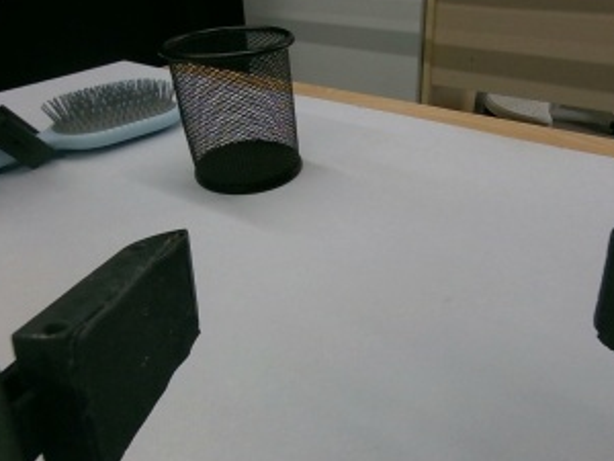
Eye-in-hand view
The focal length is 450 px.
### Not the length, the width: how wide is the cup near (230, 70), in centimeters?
7.6 centimeters.

